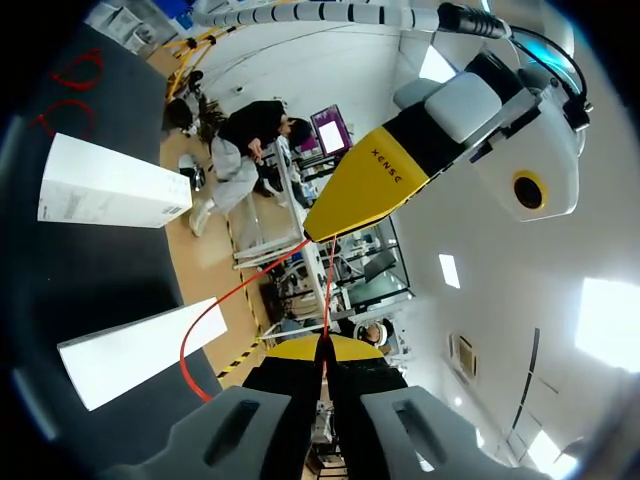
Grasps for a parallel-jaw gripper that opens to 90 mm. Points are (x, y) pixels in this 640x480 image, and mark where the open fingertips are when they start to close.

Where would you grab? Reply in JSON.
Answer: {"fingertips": [[172, 323], [191, 337]]}

